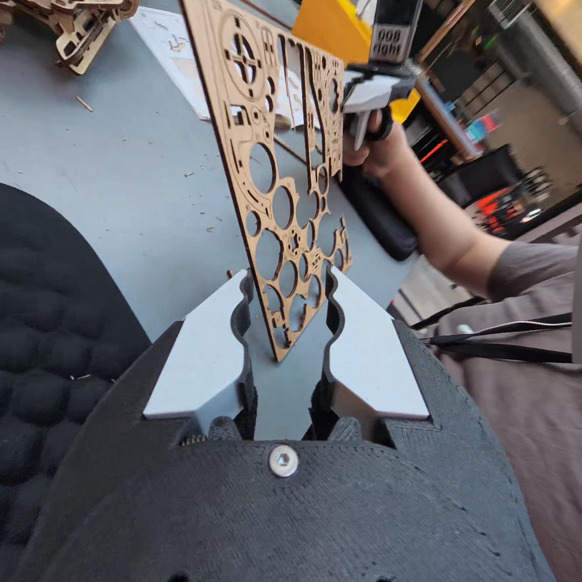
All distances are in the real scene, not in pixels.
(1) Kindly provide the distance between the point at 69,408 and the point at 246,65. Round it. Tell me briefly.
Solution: About 16 cm, straight-line.
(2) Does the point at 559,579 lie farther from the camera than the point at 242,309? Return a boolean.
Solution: true
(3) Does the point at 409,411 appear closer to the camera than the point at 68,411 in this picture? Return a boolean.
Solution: true
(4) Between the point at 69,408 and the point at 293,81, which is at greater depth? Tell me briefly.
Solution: That's the point at 293,81.
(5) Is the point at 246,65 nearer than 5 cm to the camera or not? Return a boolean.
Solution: false
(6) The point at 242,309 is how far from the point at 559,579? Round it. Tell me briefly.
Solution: Roughly 24 cm in a straight line.
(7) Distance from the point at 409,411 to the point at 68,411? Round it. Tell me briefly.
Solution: Straight line: 12 cm.
